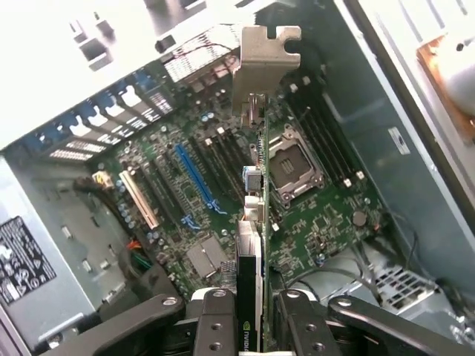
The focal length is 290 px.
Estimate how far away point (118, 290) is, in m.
0.30
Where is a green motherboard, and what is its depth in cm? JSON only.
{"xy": [185, 161], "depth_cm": 39.4}
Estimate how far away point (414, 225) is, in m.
0.36
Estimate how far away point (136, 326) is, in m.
0.08
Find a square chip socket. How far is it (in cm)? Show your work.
Pixel: (295, 172)
Edge pixels: (277, 137), (304, 191)
Apparent size = √((304 − 277)² + (191 − 137)²) = 60 px
Physical size ≈ 8.4 cm
Depth = focal length × physical size / apparent size = 290 × 8.4 / 60 = 40.6 cm
